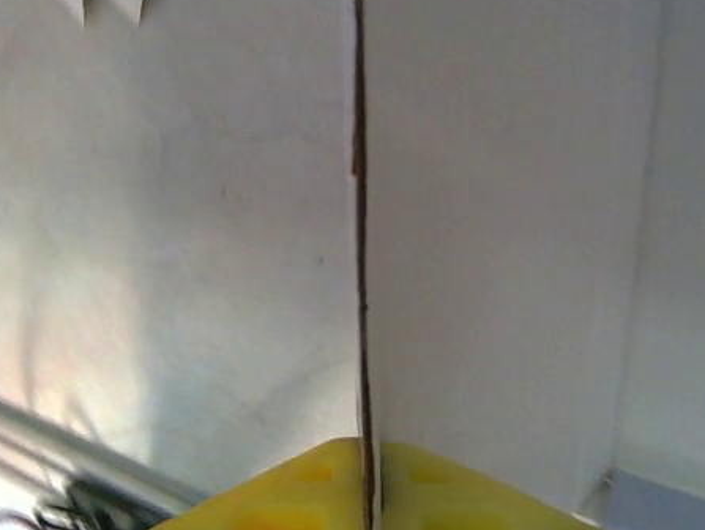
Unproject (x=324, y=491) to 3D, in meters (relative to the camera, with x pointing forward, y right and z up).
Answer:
(0.077, -0.003, -0.028)

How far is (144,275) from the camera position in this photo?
14.11 inches

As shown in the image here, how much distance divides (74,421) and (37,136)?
0.21 metres

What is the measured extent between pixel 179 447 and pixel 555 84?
0.32 meters

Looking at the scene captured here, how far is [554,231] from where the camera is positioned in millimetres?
226

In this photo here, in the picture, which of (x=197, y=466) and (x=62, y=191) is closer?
(x=62, y=191)

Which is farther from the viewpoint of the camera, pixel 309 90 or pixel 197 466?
pixel 197 466

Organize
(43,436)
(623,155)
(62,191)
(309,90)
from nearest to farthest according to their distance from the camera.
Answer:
(623,155), (309,90), (62,191), (43,436)

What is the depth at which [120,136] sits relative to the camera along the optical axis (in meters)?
0.33

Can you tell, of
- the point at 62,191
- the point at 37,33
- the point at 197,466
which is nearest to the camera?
the point at 37,33

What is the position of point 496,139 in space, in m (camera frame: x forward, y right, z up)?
(0.225, 0.053, 0.046)

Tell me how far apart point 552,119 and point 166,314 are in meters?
0.24

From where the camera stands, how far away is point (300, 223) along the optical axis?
0.29m

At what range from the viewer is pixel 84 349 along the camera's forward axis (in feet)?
1.36

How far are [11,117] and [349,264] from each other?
23.8 centimetres

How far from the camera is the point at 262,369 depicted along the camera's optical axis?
336mm

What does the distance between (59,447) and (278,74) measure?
0.36 m

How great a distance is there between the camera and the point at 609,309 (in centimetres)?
22.8

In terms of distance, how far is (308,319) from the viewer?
1.011ft

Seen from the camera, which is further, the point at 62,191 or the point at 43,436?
the point at 43,436

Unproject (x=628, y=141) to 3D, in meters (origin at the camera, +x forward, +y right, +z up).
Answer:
(0.206, 0.094, 0.042)

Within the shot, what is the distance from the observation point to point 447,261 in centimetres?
24.9

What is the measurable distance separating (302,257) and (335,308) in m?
0.03
